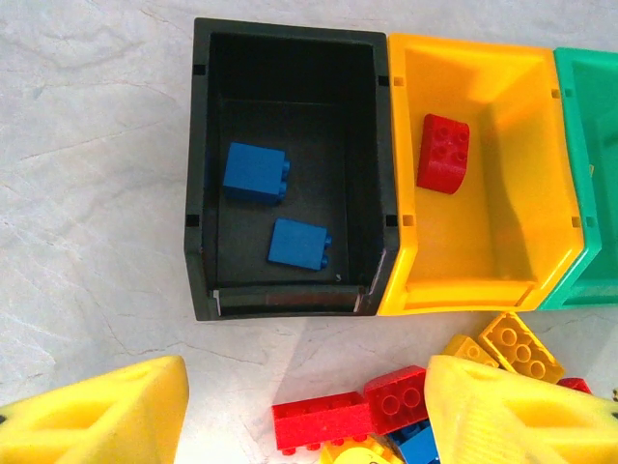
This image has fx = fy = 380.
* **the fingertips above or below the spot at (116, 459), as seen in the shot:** above
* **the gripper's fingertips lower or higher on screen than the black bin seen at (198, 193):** lower
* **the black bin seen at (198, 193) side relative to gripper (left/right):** left
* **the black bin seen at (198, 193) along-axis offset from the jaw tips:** 128 mm
